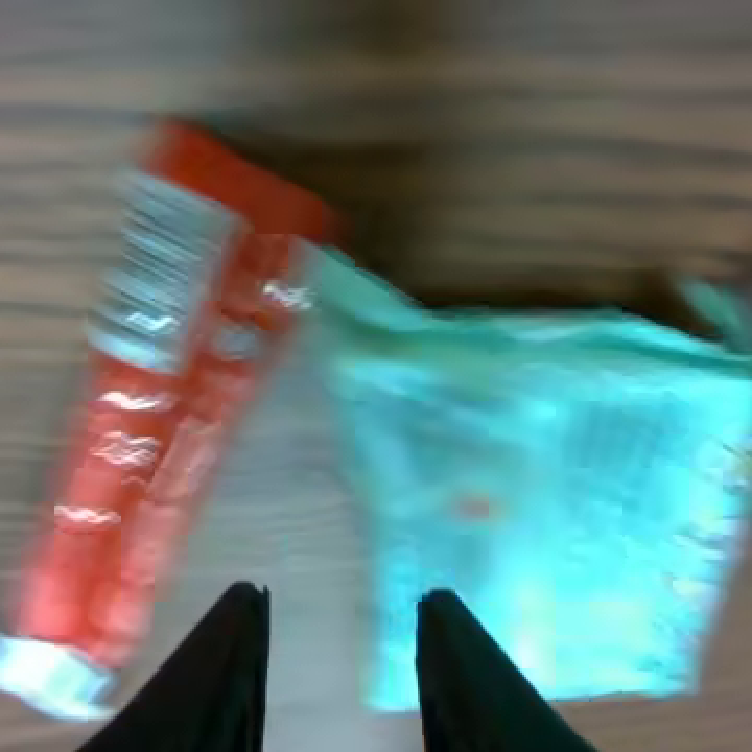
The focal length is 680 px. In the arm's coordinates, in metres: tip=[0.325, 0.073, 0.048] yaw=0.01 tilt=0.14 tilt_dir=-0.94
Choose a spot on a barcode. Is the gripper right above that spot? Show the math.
Barcode: pixel (180, 226)
Spot straight below the gripper: (328, 404)
Error right in the picture ≈ -0.026 m
Error up in the picture ≈ 0.039 m
Picture right, in the arm's axes = (cos(yaw), sin(yaw)) = (cos(0.01), sin(0.01)) = (1.000, 0.010)
Picture up, in the arm's axes = (-sin(yaw), cos(yaw)) = (-0.010, 1.000)
Move = error right * picture right + error up * picture up = -0.026 * (1.000, 0.010) + 0.039 * (-0.010, 1.000) = (-0.026, 0.039) m
New position = tip + move = (0.325, 0.073) + (-0.026, 0.039) = (0.299, 0.112) m
Distance to move = sqrt((-0.026)^2 + 0.039^2) = 0.047 m
Lined up (within 0.02 m)? 0.047 >= 0.02, so no
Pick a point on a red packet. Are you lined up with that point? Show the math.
Red packet: pixel (222, 226)
Spot straight below the gripper: (328, 404)
Error right in the picture ≈ -0.019 m
Error up in the picture ≈ 0.039 m
Picture right, in the arm's axes = (cos(yaw), sin(yaw)) = (cos(0.01), sin(0.01)) = (1.000, 0.010)
Picture up, in the arm's axes = (-sin(yaw), cos(yaw)) = (-0.010, 1.000)
Move = error right * picture right + error up * picture up = -0.019 * (1.000, 0.010) + 0.039 * (-0.010, 1.000) = (-0.019, 0.039) m
New position = tip + move = (0.325, 0.073) + (-0.019, 0.039) = (0.306, 0.112) m
Distance to move = sqrt((-0.019)^2 + 0.039^2) = 0.043 m
Lined up (within 0.02 m)? 0.043 >= 0.02, so no
